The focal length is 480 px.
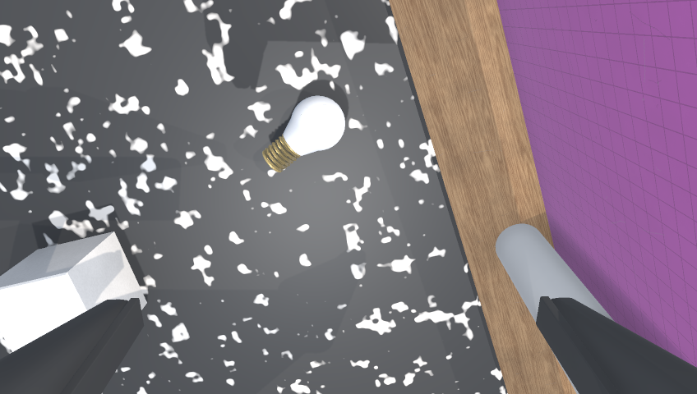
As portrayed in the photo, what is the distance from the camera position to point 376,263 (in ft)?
0.75

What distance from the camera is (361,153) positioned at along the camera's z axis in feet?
0.69

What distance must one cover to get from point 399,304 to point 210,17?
154 mm

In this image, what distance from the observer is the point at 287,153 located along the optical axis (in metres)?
0.20

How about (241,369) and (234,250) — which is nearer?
(234,250)

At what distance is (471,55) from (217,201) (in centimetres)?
68.4

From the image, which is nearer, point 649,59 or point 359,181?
point 359,181

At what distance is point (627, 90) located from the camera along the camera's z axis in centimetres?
45.1

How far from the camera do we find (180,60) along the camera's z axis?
7.81 inches

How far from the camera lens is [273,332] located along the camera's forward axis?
244mm

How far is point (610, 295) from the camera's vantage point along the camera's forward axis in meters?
0.69

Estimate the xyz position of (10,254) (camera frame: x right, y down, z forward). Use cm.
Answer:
(-16.2, 2.8, 23.2)

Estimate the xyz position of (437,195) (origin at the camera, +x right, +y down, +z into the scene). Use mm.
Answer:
(40, -1, 216)

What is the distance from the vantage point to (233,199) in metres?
0.22

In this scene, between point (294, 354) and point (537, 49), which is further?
point (537, 49)

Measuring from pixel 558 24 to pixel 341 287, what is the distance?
47.7cm

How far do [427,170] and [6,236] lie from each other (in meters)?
0.20
